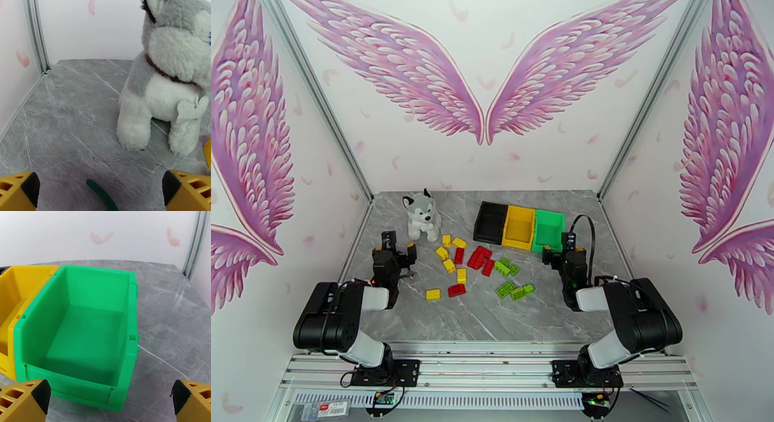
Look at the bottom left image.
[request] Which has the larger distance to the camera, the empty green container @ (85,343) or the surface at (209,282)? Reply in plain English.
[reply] The surface at (209,282) is the more distant one.
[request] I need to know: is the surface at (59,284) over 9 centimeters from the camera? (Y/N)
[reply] Y
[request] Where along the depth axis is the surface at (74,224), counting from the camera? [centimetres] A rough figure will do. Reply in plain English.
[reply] The depth is 34 centimeters.
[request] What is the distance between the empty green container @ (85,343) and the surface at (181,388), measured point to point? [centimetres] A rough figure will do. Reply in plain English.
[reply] Around 15 centimeters.
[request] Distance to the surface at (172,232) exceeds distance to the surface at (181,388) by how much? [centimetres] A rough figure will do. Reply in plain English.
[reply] Roughly 28 centimeters.
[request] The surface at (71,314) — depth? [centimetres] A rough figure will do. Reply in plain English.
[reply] 25 centimeters, roughly.
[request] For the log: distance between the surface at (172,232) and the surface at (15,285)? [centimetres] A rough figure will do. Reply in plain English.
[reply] Roughly 45 centimeters in a straight line.
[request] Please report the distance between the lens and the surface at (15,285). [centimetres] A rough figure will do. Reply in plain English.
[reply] The camera is 25 centimeters from the surface at (15,285).
